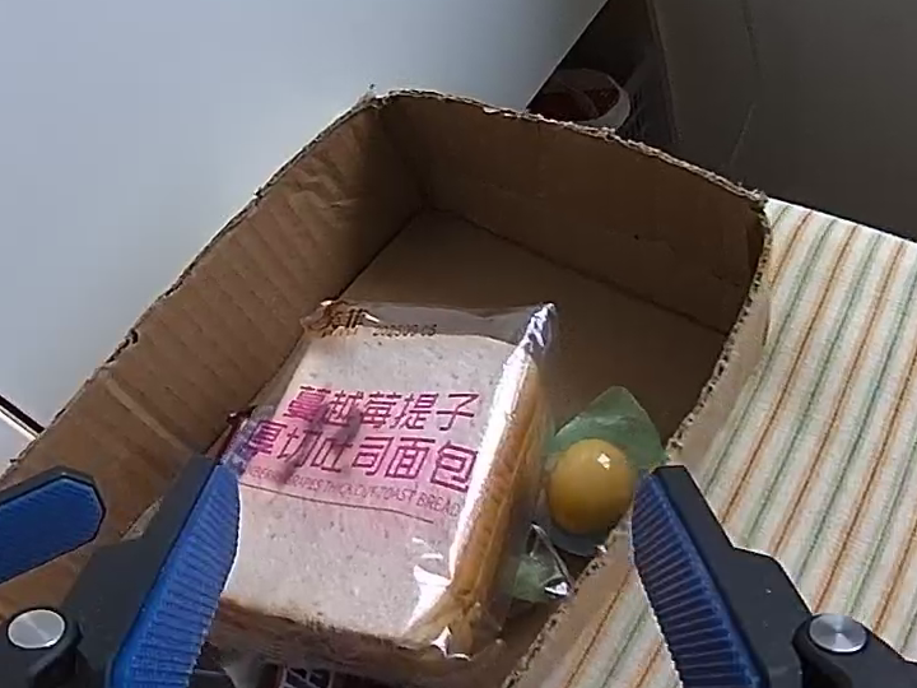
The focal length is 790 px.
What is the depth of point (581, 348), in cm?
26.4
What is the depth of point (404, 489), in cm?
19.9
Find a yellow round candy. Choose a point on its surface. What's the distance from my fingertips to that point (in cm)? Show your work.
Where the fingertips would meet: pixel (434, 491), depth ≈ 12.9 cm
Yellow round candy: pixel (590, 486), depth ≈ 21.2 cm
Ahead = object depth − fingertip depth = 21.2 − 12.9 = 8.3 cm
Right of the fingertips ≈ 4.4 cm
Down from the fingertips ≈ 2.3 cm
Total distance = √(ahead² + right² + down²) = √(8.3² + 4.4² + 2.3²) = 9.7 cm
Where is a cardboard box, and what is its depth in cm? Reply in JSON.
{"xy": [427, 199], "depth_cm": 32.7}
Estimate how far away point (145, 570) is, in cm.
8.5
